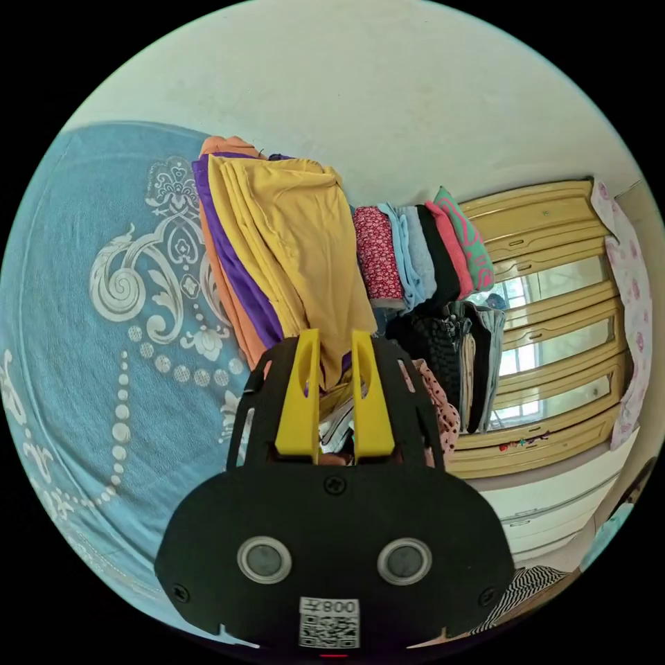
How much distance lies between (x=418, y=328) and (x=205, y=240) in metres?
0.563

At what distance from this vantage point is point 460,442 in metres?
1.018

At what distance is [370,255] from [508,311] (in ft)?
2.689

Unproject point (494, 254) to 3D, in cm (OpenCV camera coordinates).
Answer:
(74.7, -38.9, 67.2)

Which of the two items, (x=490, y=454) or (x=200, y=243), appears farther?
(x=490, y=454)

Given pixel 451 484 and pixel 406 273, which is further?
pixel 406 273

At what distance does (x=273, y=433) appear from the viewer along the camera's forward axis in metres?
0.065

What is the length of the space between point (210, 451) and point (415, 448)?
0.198 metres

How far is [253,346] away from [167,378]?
92 mm

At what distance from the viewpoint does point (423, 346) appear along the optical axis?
21.15 inches

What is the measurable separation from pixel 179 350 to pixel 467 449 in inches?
59.47

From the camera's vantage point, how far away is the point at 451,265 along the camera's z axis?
0.515 m

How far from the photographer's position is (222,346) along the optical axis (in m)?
0.196

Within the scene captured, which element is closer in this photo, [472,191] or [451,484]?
[451,484]

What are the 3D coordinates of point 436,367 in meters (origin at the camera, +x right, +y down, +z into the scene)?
(0.291, 0.083, 0.511)

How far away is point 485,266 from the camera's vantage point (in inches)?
19.15

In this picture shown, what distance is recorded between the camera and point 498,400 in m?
0.855

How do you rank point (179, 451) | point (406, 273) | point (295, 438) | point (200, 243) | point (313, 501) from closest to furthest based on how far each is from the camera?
point (313, 501) < point (295, 438) < point (179, 451) < point (200, 243) < point (406, 273)

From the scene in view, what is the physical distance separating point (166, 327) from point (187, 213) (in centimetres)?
15.4

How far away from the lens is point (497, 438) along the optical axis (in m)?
0.862

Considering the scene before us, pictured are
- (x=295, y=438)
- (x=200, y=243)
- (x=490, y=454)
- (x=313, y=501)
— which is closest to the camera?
(x=313, y=501)

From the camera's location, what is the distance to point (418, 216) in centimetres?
52.0

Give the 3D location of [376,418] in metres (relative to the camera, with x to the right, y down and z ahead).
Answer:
(0.016, 0.031, 0.071)
